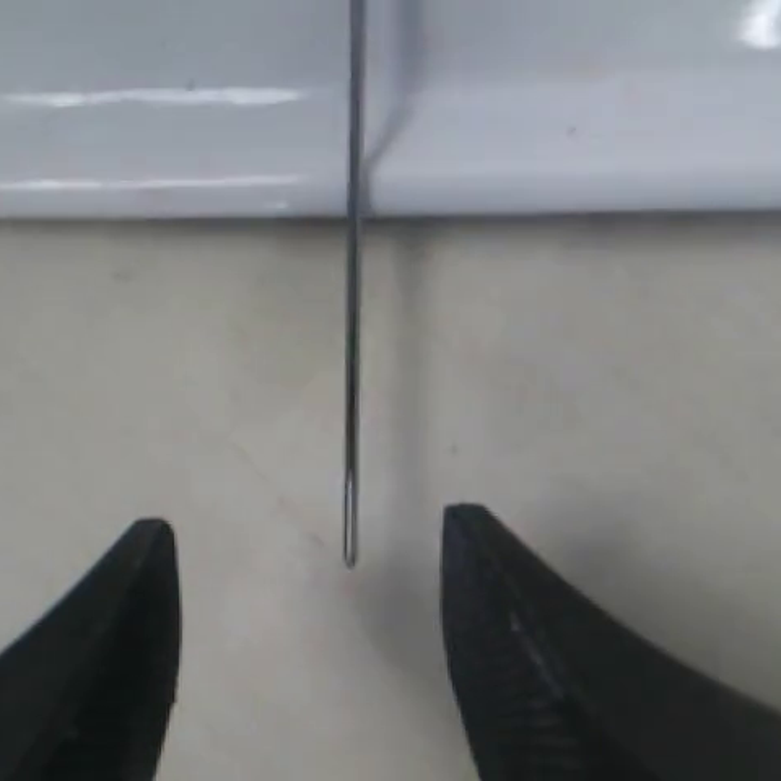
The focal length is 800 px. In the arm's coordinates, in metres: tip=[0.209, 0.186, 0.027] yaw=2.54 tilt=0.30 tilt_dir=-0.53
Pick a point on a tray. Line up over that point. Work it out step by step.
Tray: pixel (108, 145)
Where the gripper would land: (363, 465)
Gap right in the picture ≈ -0.048 m
Gap up in the picture ≈ 0.056 m
Picture right, in the arm's axes = (cos(yaw), sin(yaw)) = (cos(2.54), sin(2.54)) = (-0.824, 0.566)
Picture up, in the arm's axes = (-sin(yaw), cos(yaw)) = (-0.566, -0.824)
Move = gap right × picture right + gap up × picture up = -0.048 × (-0.824, 0.566) + 0.056 × (-0.566, -0.824) = (0.008, -0.073) m
Goal = tip + move = (0.209, 0.186) + (0.008, -0.073) = (0.217, 0.113) m
Distance to move = √(0.008² + (-0.073)²) = 0.073 m
Lined up already (within 0.02 m)? 0.073 ≥ 0.02, so no
